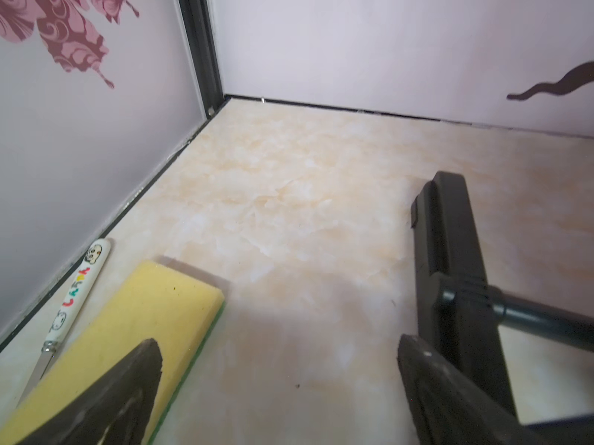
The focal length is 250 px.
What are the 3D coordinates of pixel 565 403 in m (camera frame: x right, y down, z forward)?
(0.156, 0.099, 0.164)

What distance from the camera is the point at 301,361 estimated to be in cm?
16.7

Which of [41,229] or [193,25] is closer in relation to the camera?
[41,229]

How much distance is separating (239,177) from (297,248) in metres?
0.113

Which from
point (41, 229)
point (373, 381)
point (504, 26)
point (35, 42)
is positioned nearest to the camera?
point (373, 381)

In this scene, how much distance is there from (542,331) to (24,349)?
1.119 ft

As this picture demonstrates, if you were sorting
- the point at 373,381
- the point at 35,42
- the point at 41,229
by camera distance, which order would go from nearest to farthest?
1. the point at 373,381
2. the point at 35,42
3. the point at 41,229

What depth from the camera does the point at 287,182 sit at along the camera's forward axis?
0.277m

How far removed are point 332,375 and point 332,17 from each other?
0.401 meters

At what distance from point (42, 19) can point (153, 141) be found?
0.527 feet

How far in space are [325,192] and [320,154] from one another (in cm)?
6.6

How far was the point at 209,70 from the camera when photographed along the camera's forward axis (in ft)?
1.286

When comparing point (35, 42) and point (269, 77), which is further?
point (269, 77)

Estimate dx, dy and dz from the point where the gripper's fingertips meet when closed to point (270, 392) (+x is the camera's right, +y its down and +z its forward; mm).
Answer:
(-9, 50, 58)

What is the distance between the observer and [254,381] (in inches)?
6.22

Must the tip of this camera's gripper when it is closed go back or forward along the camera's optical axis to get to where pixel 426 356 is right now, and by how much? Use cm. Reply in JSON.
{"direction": "back", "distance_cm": 1.7}

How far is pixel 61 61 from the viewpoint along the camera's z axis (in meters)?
0.211

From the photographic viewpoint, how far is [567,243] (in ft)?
0.795

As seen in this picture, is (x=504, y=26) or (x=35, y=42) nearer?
(x=35, y=42)

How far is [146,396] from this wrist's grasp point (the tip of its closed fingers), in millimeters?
51

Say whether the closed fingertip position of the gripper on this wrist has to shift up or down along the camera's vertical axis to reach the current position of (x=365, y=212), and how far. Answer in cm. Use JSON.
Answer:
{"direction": "up", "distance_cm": 5.7}

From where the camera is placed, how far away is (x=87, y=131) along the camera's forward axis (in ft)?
0.819

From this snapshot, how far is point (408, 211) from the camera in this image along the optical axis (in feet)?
0.845

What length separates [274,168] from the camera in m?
0.292

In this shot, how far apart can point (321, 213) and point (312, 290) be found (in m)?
0.079

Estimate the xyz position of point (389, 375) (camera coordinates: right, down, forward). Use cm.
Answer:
(5.8, 9.0, 16.6)

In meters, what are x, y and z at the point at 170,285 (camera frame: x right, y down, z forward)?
(-0.091, 0.043, 0.174)
